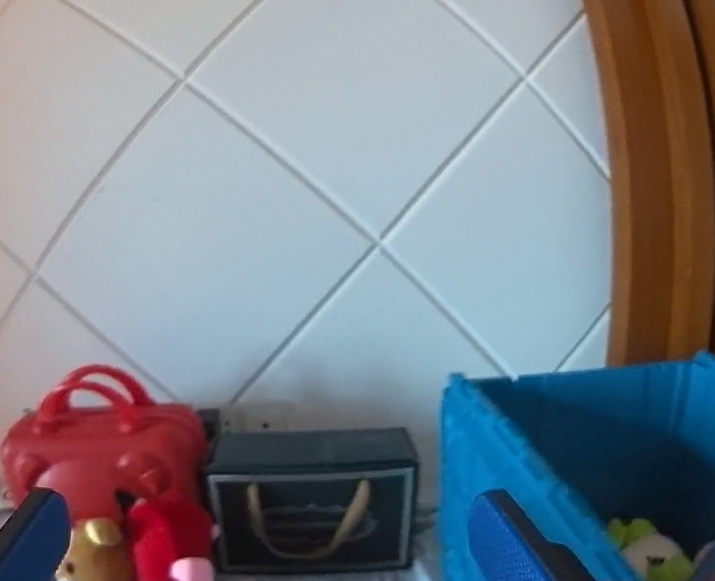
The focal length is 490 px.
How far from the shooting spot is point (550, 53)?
79.7 centimetres

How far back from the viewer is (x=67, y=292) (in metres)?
0.73

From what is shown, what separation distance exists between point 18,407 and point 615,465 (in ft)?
3.30

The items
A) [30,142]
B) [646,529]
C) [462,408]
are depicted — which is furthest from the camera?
[30,142]

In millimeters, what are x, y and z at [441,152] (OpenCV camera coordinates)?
(147, -234, 794)

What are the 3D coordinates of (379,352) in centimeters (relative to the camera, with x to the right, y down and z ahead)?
(3.8, 10.4, 82.2)

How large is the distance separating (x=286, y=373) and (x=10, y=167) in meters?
0.62

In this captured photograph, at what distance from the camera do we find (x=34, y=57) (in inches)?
26.09

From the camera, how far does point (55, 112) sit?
686 mm

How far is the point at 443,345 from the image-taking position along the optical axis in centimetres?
83.6

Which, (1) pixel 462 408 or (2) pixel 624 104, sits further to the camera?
(2) pixel 624 104

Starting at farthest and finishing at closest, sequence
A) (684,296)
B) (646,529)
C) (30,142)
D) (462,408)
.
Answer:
(684,296) → (30,142) → (646,529) → (462,408)

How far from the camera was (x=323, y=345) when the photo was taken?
80.6 cm

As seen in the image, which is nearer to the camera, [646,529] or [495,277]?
[646,529]

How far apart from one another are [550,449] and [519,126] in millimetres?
551

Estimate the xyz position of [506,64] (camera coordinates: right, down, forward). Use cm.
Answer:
(28.2, -41.0, 78.9)

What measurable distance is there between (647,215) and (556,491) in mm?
655

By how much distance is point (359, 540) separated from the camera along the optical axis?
1.926 feet

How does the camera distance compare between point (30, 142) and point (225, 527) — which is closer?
point (225, 527)

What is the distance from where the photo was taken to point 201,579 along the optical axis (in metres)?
0.43

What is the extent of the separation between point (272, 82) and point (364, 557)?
2.407 ft

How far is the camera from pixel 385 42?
757 millimetres

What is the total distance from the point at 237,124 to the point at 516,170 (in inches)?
18.88
